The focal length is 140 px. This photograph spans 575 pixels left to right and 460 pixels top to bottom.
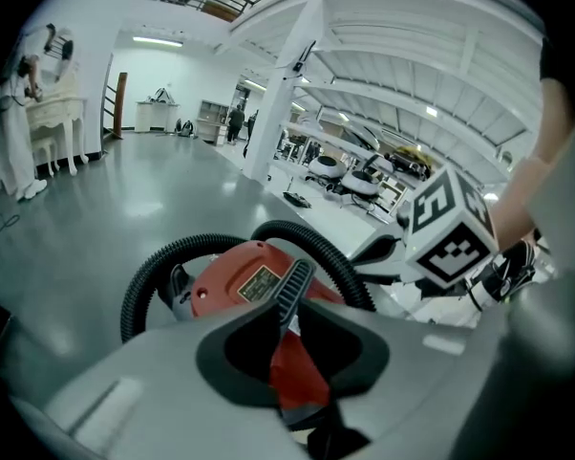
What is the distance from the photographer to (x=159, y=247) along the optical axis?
1.890 feet

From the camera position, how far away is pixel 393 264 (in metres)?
0.147

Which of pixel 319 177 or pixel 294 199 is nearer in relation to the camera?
pixel 319 177

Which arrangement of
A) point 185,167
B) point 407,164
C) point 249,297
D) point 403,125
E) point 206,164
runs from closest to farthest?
1. point 249,297
2. point 407,164
3. point 403,125
4. point 185,167
5. point 206,164

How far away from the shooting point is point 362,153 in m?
0.877

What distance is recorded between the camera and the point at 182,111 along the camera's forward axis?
104.85 inches

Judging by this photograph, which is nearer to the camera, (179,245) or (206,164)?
(179,245)

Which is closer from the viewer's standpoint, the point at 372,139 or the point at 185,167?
the point at 372,139

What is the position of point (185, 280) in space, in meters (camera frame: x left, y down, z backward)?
(0.146, 0.073, -0.176)

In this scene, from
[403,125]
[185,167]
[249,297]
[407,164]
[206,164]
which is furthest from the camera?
[206,164]

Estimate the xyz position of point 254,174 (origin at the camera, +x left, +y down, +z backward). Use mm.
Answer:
(388, -653, -1607)

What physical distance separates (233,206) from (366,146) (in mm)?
1299

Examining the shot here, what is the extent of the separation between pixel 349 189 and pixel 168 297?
117.7cm

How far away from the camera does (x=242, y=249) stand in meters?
0.227

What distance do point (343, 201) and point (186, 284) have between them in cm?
106.3

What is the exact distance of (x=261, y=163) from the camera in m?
1.549

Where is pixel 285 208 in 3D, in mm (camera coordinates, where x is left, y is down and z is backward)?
(22, -209, -1357)

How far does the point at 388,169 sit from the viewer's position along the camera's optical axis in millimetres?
792

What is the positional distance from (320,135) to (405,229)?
1199mm

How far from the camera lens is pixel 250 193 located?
1.350 meters

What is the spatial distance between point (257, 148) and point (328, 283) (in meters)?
1.470

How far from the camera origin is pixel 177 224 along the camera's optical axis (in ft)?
2.382

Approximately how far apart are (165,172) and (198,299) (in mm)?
1612
